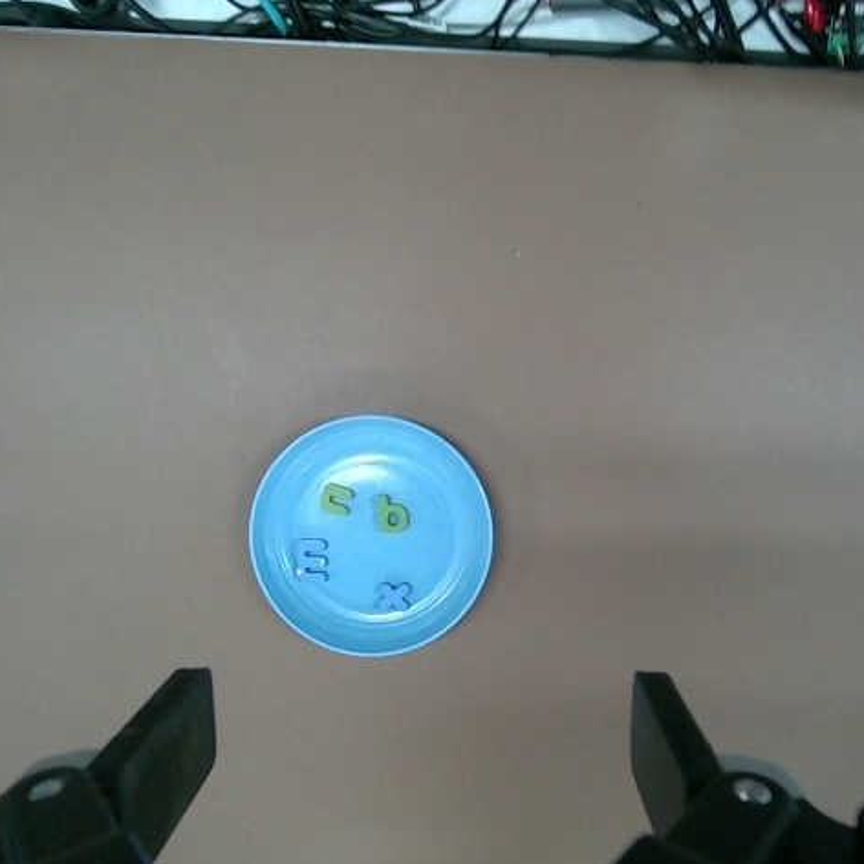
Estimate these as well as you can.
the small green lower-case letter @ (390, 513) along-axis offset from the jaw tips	436 millimetres
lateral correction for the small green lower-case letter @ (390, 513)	left
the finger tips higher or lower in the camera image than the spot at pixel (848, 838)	higher
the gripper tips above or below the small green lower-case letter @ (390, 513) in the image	below
